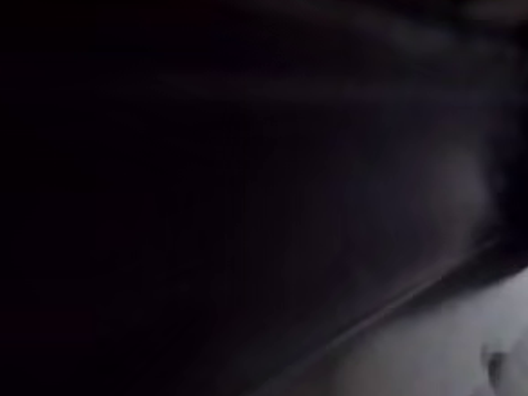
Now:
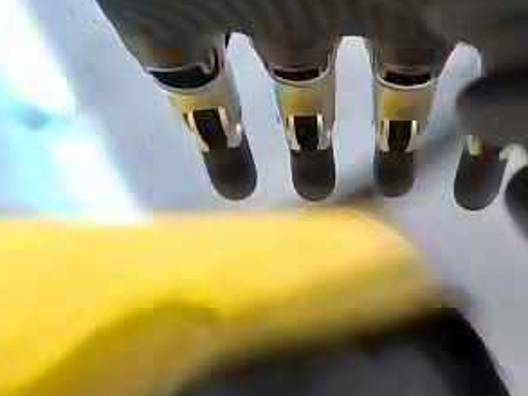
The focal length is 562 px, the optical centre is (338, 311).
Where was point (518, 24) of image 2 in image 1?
on the gripper
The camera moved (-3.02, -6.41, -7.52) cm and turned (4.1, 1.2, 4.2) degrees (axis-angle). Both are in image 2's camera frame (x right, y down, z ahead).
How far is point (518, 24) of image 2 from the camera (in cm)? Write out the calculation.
Same point in image 1: it moves with the camera, so can't triangulate
Depth: about 6.5 cm
